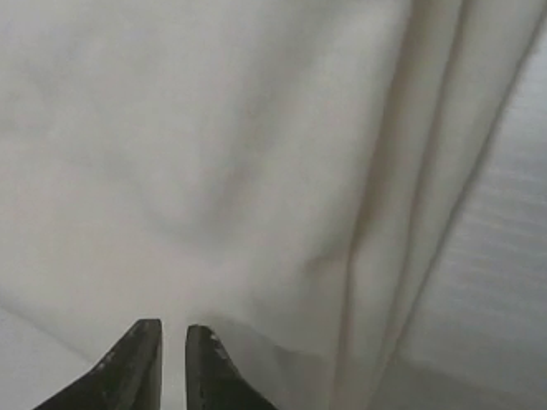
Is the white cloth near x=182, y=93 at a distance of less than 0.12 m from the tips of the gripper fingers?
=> yes
